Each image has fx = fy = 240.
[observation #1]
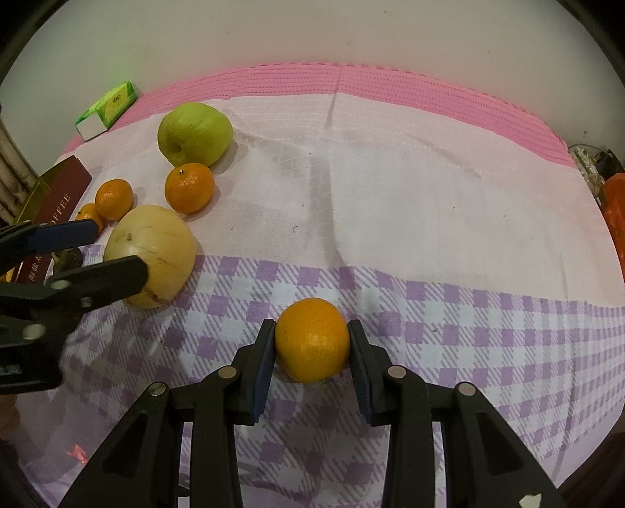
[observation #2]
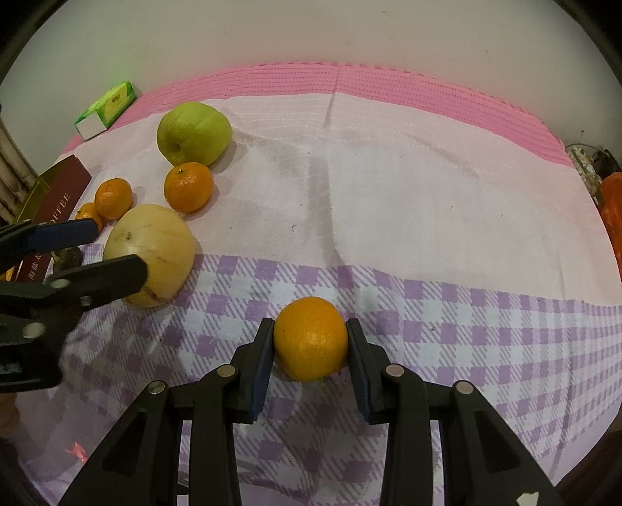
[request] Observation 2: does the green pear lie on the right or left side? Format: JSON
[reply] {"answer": "left"}
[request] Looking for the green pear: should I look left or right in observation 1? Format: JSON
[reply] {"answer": "left"}
